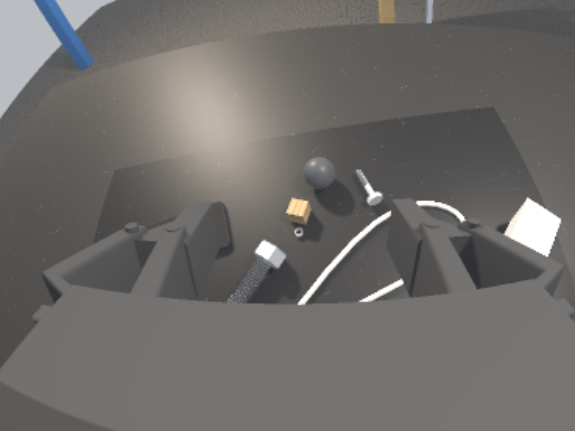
Q: Where's the bolt at pixel <259, 269> relative to you, gripper frame, all three ways? Tell me briefly.
A: Estimate: 4.5 centimetres left, 14.6 centimetres down and 17.6 centimetres forward.
Q: Give the distance from the end effector fingertips to the point at <379, 229>. Tell me briefly.
A: Something like 25.7 centimetres.
Q: What is the depth gap between the gripper fingertips and the ball, along the approach direction only? Answer in a sentence.
A: It's 24.9 centimetres.
Q: Which is closer to the gripper's jaws: the bolt at pixel <368, 189>, or the point at <382, 140>? Answer in a sentence.
A: It's the bolt at pixel <368, 189>.
Q: is it lined up with the block at pixel <298, 210> within 4 centimetres or not
True or false?
A: false
